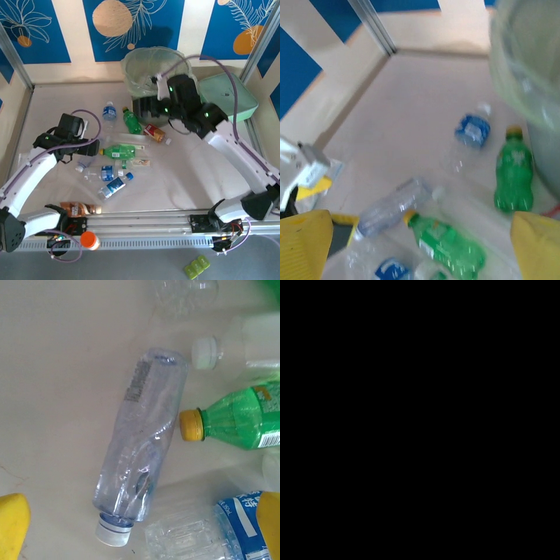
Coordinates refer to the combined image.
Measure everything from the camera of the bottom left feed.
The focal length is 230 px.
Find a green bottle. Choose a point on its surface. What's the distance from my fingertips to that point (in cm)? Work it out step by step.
Where the fingertips would meet: pixel (142, 505), depth: about 9.4 cm
Green bottle: pixel (255, 418), depth: about 18.9 cm
Ahead = object depth - fingertip depth = 18.9 - 9.4 = 9.5 cm
Right of the fingertips: about 9.5 cm
Down from the fingertips: about -3.6 cm
Straight-line distance = sqrt(ahead^2 + right^2 + down^2) = sqrt(9.5^2 + 9.5^2 + (-3.6)^2) = 13.9 cm
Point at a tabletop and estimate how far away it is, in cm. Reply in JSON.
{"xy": [39, 367], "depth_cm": 25.9}
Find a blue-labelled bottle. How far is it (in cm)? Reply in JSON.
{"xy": [231, 528], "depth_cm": 18.5}
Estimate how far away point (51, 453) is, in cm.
24.9
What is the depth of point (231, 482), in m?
0.24
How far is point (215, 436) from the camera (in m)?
0.21
